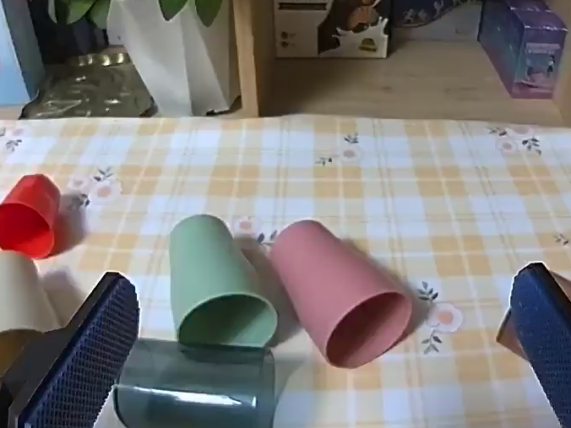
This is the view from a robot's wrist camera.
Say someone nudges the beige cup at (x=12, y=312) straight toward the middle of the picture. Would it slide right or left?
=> right
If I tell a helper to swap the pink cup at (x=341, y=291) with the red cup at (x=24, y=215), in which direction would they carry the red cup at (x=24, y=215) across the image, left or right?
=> right
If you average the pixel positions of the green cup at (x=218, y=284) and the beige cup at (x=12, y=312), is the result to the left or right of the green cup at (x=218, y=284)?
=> left
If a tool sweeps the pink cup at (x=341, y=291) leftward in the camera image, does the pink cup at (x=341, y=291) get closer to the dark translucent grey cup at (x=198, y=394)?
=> yes
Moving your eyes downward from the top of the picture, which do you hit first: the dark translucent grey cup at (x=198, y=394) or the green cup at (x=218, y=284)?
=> the green cup
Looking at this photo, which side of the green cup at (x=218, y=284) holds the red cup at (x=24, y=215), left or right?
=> left
